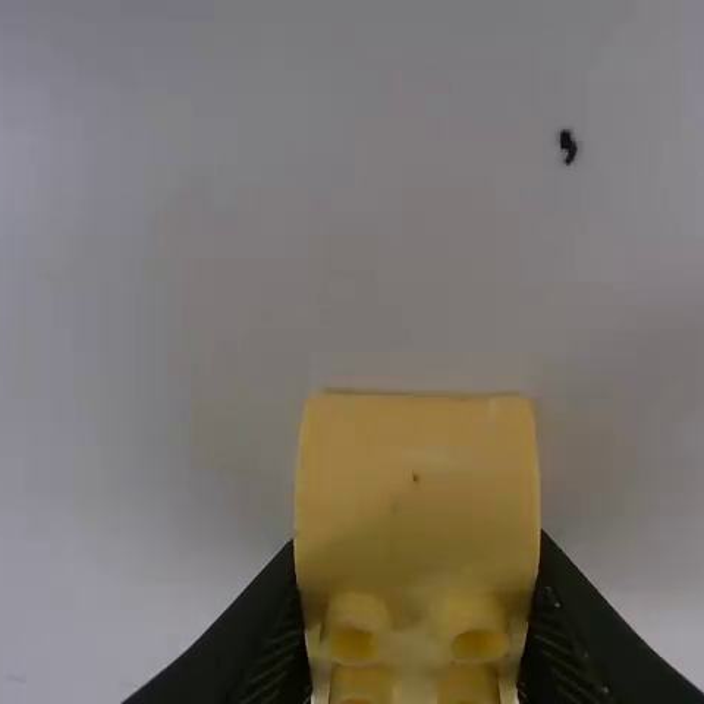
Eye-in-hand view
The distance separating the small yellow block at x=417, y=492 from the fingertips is 27 millimetres.
